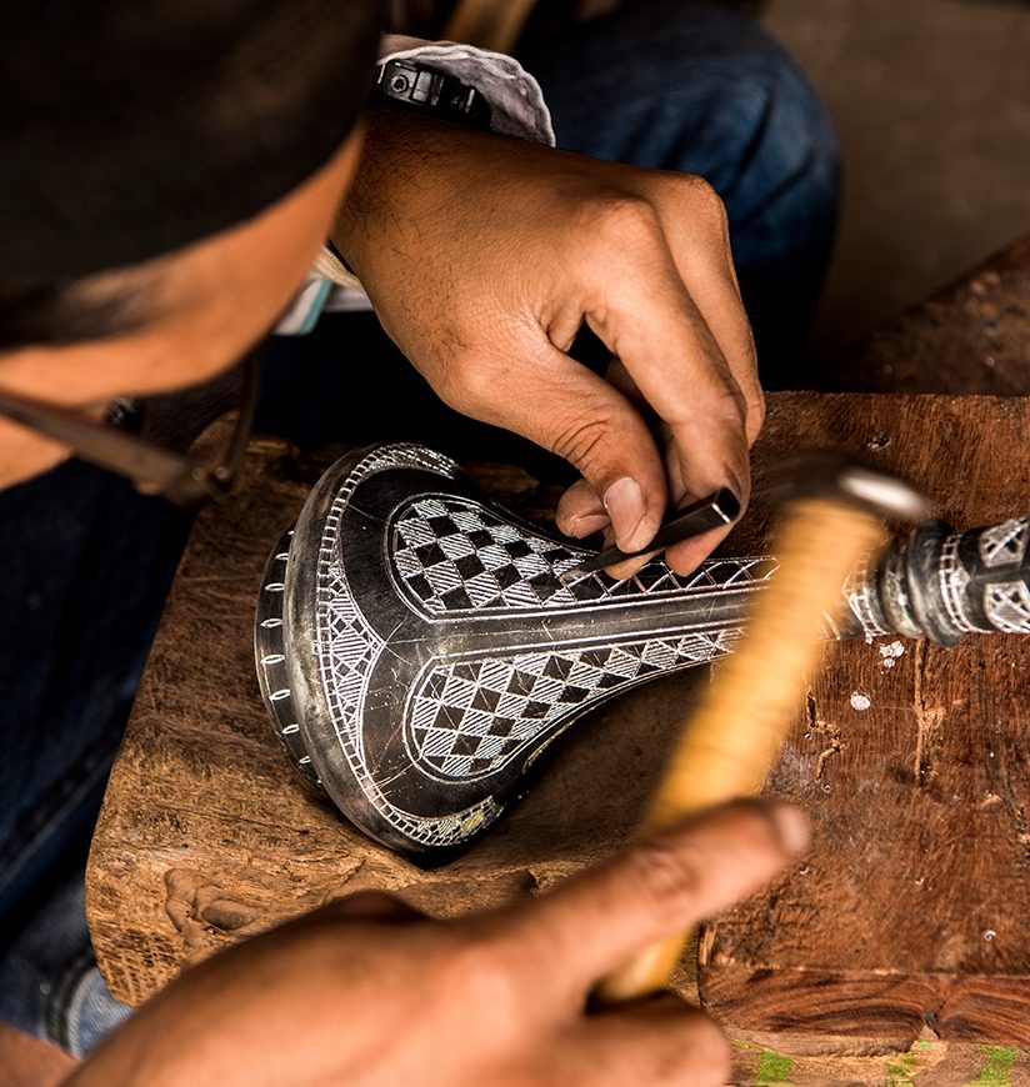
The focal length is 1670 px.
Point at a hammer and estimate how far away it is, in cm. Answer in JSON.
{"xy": [769, 659], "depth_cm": 51.1}
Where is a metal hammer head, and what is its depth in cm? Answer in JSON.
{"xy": [848, 485], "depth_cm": 53.4}
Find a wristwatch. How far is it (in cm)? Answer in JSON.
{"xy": [430, 93], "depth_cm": 67.2}
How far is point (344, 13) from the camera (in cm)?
43.7
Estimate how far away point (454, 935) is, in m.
0.445
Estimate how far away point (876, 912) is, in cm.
59.2
